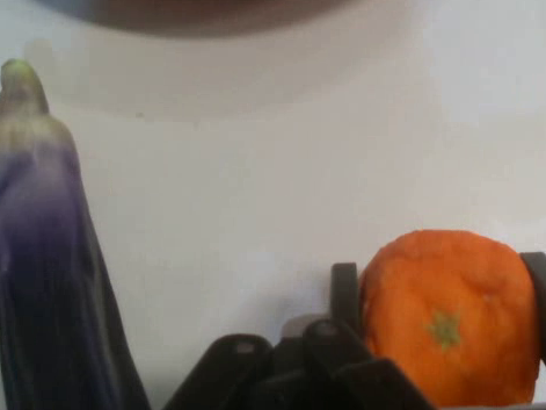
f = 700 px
* **the orange toy fruit at <449, 321> observed depth (cm):** 15
* **depth to the purple eggplant at <39, 270> (cm):** 22
* **dist the point at <310, 359> to the orange toy fruit at <449, 321> (cm):** 4
